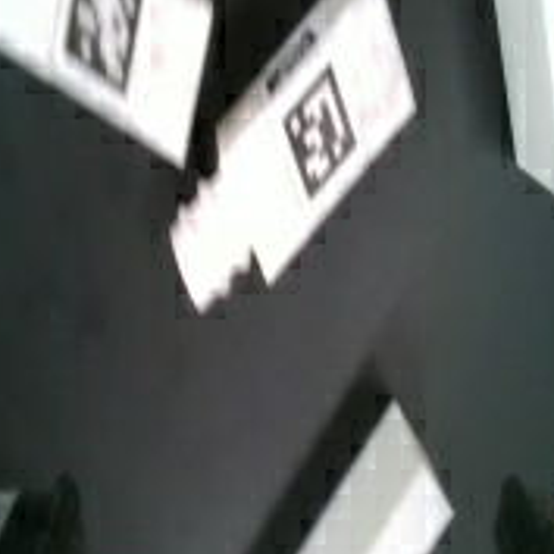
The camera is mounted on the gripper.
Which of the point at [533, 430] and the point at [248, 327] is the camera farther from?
the point at [533, 430]

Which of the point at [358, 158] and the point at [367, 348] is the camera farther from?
the point at [367, 348]

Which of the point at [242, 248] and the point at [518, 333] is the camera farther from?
the point at [518, 333]

